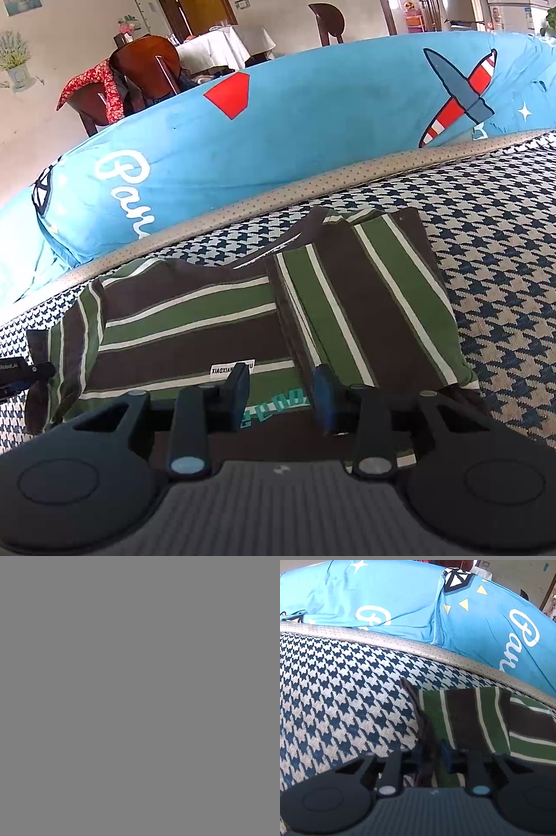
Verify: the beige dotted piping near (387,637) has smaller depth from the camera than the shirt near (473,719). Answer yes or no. No.
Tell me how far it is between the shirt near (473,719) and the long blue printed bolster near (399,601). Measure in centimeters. Around 24.6 cm.
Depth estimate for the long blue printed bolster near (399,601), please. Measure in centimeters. Around 26.1 cm.
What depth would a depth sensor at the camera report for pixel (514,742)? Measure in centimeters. Around 18.0 cm.
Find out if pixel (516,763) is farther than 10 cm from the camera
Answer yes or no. No.
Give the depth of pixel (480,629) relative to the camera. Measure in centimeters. Around 26.2 cm.
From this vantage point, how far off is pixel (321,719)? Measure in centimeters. Around 16.5 cm.
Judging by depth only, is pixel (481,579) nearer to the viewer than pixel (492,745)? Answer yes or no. No.
